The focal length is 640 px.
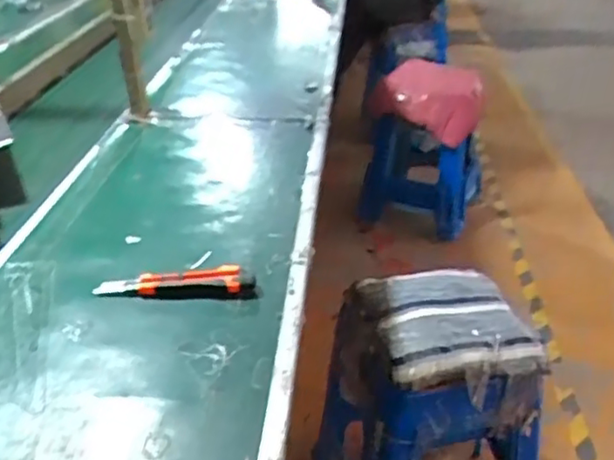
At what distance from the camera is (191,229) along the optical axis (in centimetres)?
93.1

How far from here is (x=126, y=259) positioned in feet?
2.84

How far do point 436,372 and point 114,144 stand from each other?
0.70 metres

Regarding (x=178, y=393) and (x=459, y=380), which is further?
(x=459, y=380)

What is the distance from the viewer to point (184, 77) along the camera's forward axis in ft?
4.95

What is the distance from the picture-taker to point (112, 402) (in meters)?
0.63

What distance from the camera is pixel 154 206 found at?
3.235 ft

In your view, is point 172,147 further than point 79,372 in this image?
Yes

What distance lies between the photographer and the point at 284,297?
77.6cm

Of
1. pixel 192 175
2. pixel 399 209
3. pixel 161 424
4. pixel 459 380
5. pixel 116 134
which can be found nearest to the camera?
pixel 161 424

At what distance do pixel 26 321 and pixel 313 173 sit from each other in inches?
19.75

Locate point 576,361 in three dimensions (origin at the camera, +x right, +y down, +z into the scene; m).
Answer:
(0.725, 0.355, 1.712)

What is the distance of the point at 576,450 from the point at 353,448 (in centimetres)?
57.9

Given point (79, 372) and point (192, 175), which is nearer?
point (79, 372)

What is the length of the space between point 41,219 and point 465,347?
2.173 feet

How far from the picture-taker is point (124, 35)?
3.968 feet

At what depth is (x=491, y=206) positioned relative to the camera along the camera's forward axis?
95.97 inches

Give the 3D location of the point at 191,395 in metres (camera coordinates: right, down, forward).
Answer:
(-0.115, 0.164, 0.634)

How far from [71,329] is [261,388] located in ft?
0.81

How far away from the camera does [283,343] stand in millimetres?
700

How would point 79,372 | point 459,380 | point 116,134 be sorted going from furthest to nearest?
point 116,134, point 459,380, point 79,372

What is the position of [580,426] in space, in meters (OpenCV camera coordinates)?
(0.639, 0.459, 1.490)

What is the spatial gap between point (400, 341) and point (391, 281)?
5.73 inches
